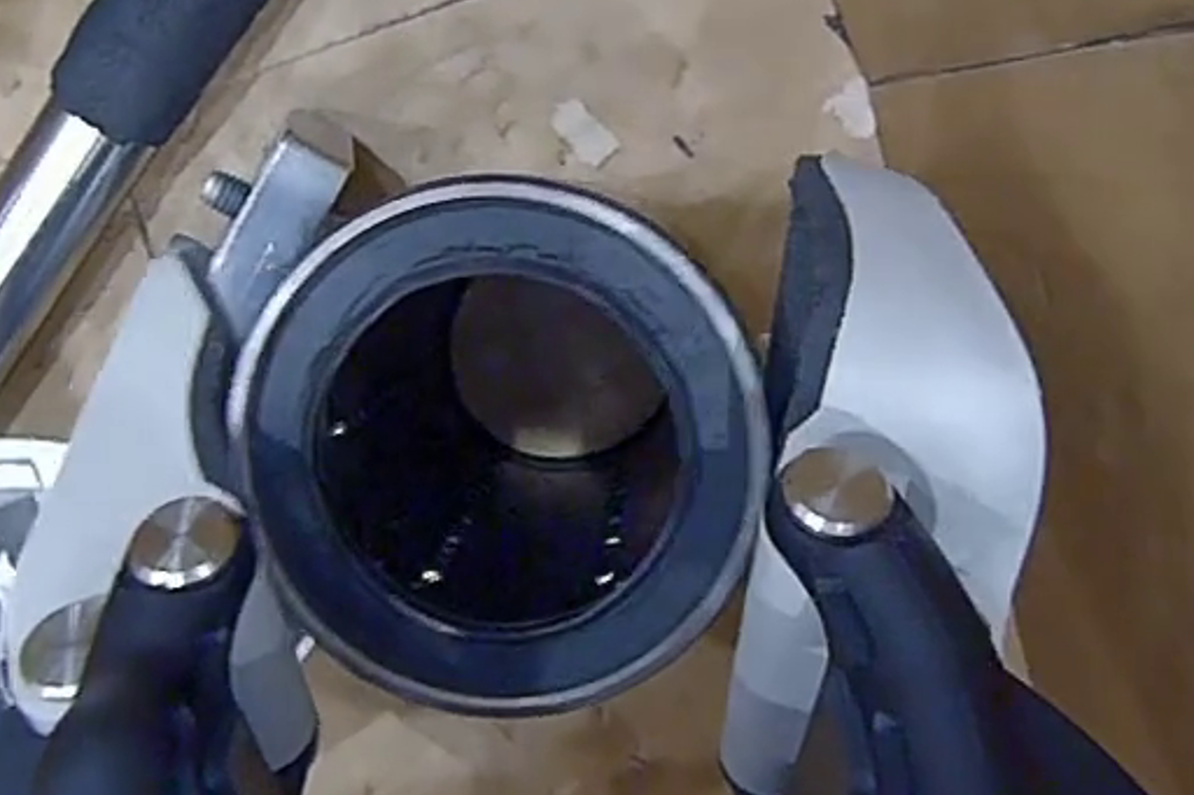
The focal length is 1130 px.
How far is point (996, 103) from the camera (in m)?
0.114
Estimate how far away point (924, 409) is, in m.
0.089
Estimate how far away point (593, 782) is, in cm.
18.0
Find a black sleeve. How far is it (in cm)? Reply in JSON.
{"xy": [490, 656], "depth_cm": 11.0}
